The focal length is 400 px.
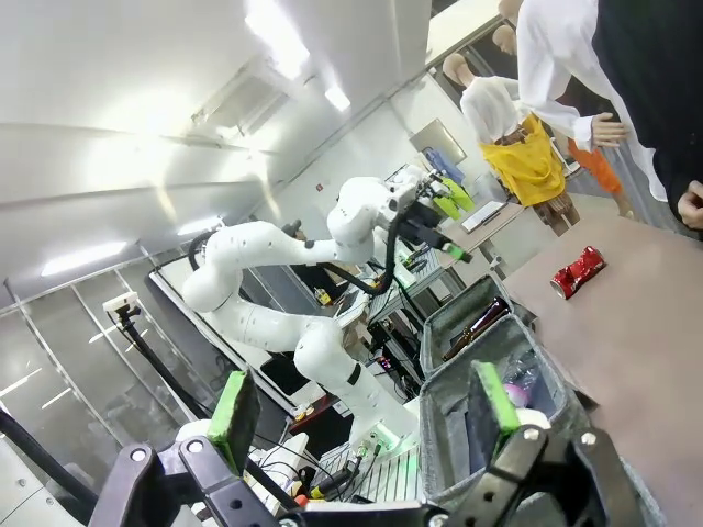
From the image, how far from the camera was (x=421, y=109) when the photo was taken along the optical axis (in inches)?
203.86

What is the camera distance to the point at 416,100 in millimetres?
5167

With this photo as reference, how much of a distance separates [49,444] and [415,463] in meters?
2.706

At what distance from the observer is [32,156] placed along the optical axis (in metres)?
1.925

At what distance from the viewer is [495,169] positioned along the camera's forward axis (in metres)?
2.290

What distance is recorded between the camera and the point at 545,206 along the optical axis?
2217 mm

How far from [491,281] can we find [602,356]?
0.459 metres

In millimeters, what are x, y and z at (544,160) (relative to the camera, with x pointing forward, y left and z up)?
(2064, -1109, 649)

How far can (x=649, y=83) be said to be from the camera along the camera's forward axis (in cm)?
45.0

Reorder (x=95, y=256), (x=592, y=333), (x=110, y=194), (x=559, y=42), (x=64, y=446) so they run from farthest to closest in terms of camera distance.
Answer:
(x=95, y=256) → (x=110, y=194) → (x=64, y=446) → (x=559, y=42) → (x=592, y=333)

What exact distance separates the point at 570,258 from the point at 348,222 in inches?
21.58

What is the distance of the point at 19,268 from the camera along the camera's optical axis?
8.584 feet

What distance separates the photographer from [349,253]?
0.971 m

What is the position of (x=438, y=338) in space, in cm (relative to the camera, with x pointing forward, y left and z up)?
(100.2, -22.3, -16.9)

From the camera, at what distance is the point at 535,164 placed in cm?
207.4

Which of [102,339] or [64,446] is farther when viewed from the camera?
[102,339]

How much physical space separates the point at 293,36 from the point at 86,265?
9.613ft

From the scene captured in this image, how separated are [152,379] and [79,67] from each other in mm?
2706

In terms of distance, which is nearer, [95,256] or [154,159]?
[154,159]

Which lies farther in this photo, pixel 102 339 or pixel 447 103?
pixel 447 103

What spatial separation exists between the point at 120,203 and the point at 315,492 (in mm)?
3218

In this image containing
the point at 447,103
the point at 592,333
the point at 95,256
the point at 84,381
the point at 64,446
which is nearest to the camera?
the point at 592,333

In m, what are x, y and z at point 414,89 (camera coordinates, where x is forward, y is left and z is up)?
(5.143, -0.873, 2.571)
